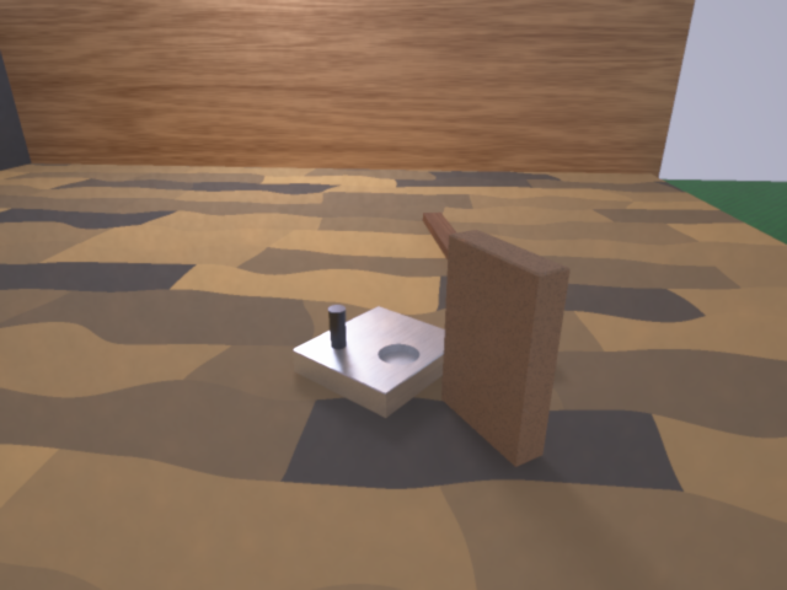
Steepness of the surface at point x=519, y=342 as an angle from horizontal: 90 deg
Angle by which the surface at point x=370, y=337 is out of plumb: 90 deg
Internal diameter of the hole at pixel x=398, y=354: 2cm
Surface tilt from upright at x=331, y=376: 1 deg
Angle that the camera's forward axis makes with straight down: 66 deg
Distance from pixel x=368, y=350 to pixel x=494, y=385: 8cm
